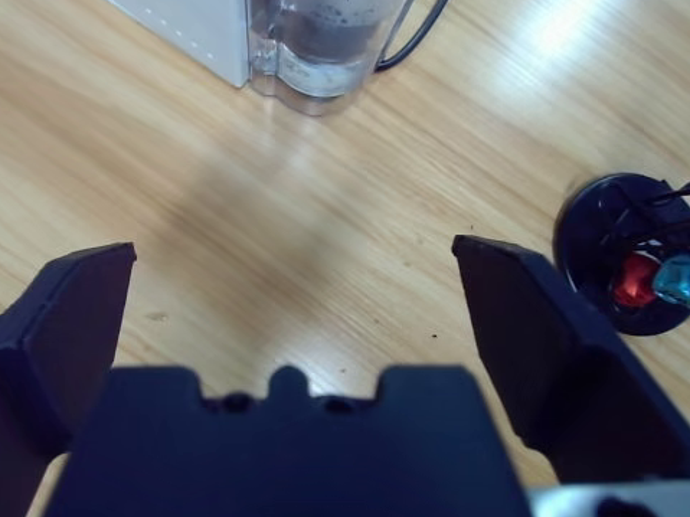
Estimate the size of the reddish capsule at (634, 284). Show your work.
Actual size ≈ 3.3 cm
Endpoints: (632, 307), (638, 253)
Apparent size = √((638 − 632)² + (307 − 253)²) = 54 px
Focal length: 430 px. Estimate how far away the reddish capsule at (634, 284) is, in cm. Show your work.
Distance from the camera = focal length × actual size / apparent size = 430 × 3.3 / 54 = 26.3 cm
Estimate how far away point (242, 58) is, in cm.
25.6
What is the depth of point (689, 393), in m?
0.286
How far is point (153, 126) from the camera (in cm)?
28.4
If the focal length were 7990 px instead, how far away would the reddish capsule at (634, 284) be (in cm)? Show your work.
Distance from the camera = focal length × actual size / apparent size = 7990 × 3.3 / 54 = 488.3 cm
